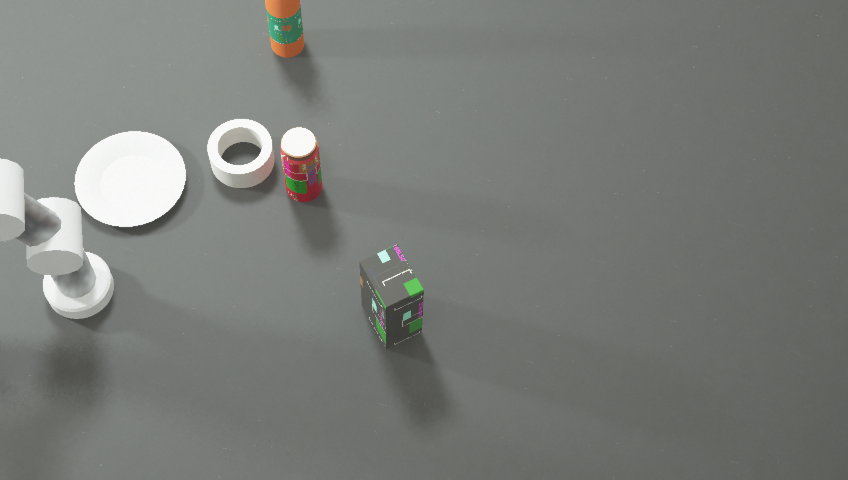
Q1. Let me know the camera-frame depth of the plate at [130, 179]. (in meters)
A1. 2.19

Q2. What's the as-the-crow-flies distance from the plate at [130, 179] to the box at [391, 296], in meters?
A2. 0.56

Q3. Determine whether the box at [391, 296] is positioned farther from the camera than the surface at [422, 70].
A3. No

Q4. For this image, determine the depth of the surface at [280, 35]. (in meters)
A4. 2.26

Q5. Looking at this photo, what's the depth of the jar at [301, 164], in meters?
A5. 2.06

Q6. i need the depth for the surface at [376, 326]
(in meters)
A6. 2.05

